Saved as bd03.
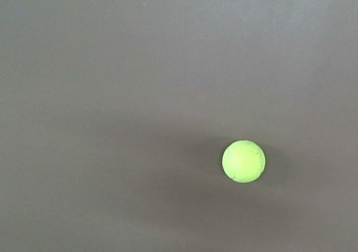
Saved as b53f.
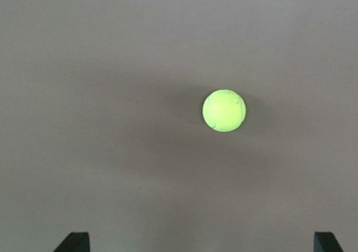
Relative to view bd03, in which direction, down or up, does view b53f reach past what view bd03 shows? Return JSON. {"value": "down"}
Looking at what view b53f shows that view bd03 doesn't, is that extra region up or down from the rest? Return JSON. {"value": "down"}
